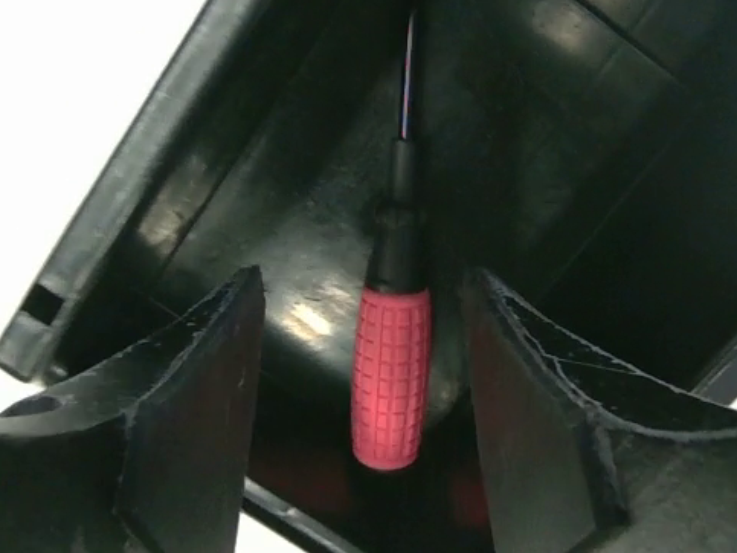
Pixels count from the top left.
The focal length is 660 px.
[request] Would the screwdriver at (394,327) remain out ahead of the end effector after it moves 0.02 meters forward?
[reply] nope
